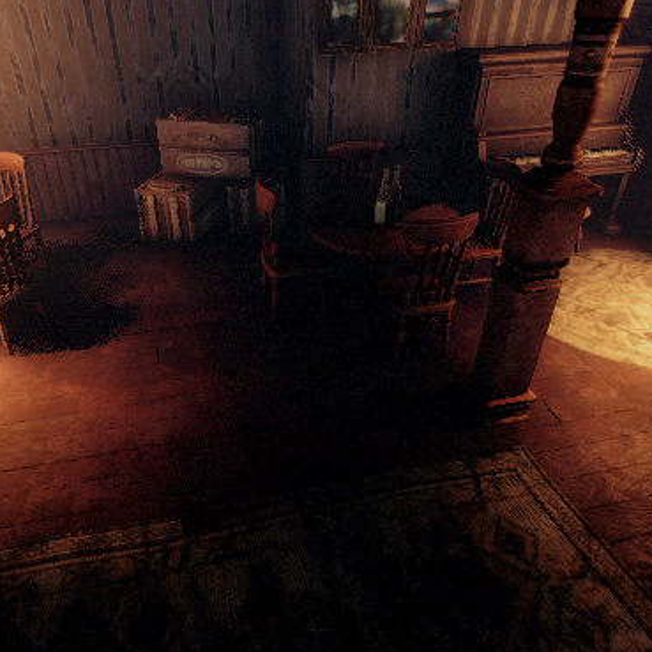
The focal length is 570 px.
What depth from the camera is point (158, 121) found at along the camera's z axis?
21.2ft

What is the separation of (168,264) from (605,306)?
174 inches

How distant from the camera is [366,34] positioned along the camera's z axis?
20.5 ft

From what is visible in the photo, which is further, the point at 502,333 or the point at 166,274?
the point at 166,274

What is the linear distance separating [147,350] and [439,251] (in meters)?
2.51

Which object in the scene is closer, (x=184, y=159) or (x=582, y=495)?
(x=582, y=495)

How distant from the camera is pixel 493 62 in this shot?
20.4ft

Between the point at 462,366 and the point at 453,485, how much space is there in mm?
1386

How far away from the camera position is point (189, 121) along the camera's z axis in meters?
6.43

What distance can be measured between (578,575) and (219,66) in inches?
259

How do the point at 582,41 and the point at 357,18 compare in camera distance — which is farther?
the point at 357,18

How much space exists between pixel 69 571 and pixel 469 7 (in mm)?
6499

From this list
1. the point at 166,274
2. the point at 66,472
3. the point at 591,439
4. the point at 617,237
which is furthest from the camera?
the point at 617,237

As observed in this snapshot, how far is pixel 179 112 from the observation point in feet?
22.2

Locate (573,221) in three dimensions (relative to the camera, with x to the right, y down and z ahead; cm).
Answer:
(138, -56, 343)

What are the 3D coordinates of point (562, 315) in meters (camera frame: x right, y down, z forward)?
(2.15, -0.06, 5.45)

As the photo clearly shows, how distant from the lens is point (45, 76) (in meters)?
6.57

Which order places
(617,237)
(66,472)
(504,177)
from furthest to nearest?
1. (617,237)
2. (504,177)
3. (66,472)

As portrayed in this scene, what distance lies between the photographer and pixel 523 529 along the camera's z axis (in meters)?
3.27

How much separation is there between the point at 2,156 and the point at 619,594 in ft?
20.0

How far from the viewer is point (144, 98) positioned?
701cm

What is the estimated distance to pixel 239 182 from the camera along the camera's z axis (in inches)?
265

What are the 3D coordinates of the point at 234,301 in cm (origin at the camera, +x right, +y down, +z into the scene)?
(-92, -22, 556)
